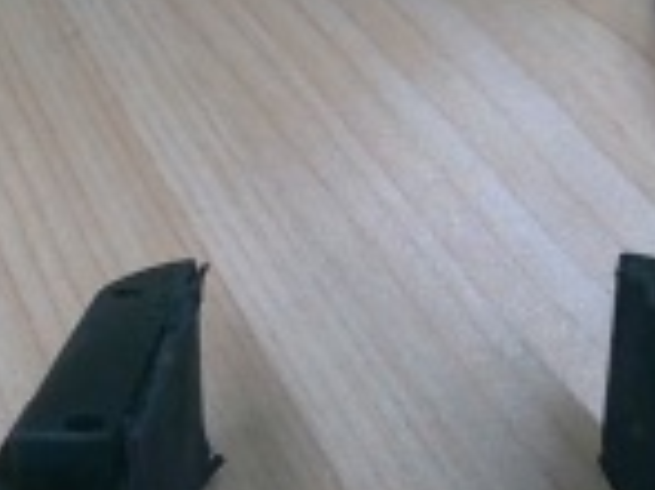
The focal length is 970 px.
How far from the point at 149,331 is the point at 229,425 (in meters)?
0.035

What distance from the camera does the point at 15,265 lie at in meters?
0.122

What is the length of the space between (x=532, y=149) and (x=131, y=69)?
58mm

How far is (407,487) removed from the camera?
106mm

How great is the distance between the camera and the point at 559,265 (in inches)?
4.76

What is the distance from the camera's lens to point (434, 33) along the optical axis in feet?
0.468

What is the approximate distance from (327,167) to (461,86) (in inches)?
0.92

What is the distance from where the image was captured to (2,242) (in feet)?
0.406

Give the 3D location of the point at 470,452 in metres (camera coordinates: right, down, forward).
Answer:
(0.016, 0.023, 0.108)

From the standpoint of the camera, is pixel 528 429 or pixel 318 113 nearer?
pixel 528 429

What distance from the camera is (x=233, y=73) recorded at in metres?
0.139

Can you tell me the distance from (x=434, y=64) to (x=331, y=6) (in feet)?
0.062

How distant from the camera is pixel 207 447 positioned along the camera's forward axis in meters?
0.107

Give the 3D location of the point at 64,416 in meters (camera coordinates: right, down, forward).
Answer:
(-0.018, 0.012, 0.065)

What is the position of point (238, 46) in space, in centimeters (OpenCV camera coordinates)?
(-1.3, -2.9, 14.2)

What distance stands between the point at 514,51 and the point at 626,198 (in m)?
0.029

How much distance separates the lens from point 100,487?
6.3cm

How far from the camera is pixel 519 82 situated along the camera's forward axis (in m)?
0.137
